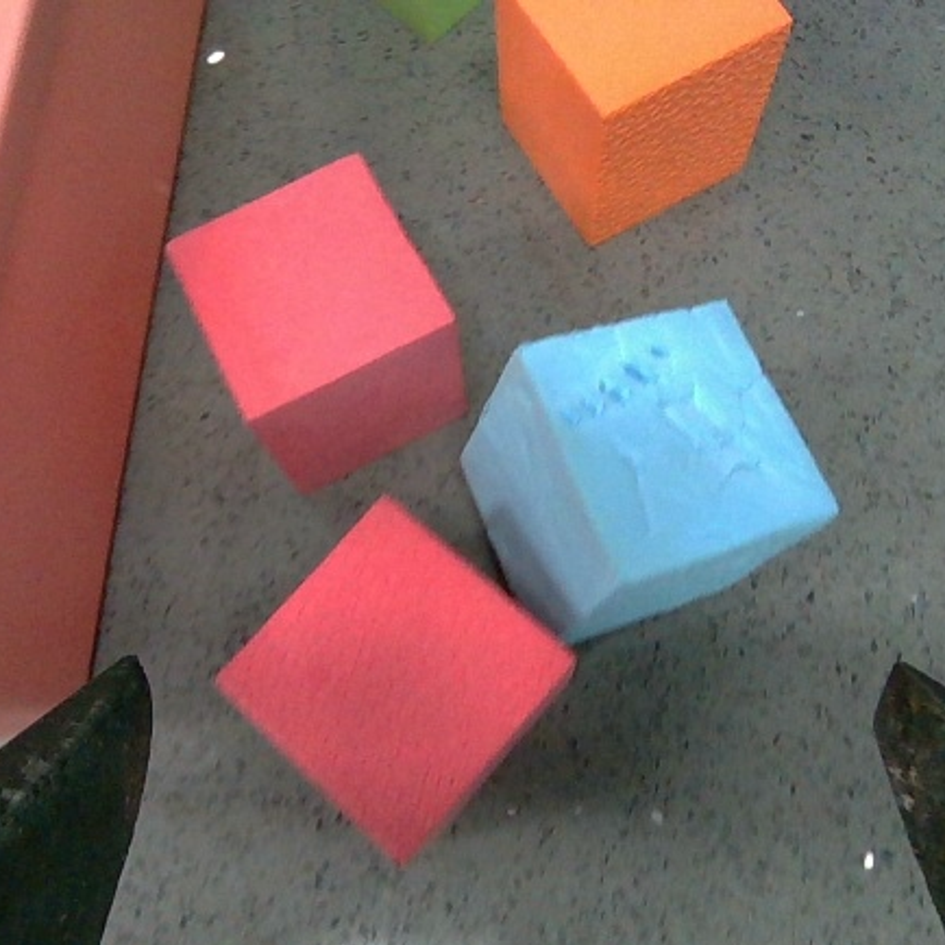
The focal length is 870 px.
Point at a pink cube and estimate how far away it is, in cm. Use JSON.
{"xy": [327, 321], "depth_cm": 21.9}
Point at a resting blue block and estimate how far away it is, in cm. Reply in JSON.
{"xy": [636, 462], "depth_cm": 19.0}
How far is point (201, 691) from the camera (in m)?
0.253
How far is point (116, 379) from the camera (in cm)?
26.5
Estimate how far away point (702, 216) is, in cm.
28.5
